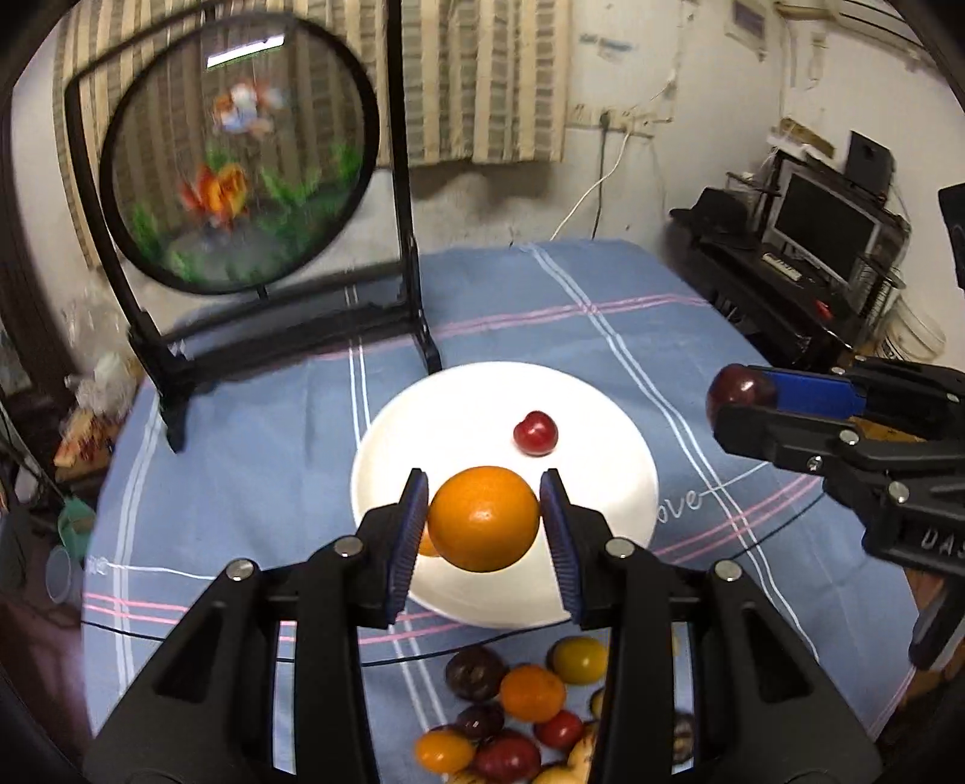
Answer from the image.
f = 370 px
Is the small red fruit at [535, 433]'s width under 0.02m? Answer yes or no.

no

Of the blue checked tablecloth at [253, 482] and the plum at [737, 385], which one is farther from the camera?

blue checked tablecloth

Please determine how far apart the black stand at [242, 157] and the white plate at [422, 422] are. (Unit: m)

0.314

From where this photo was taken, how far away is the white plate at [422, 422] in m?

0.346

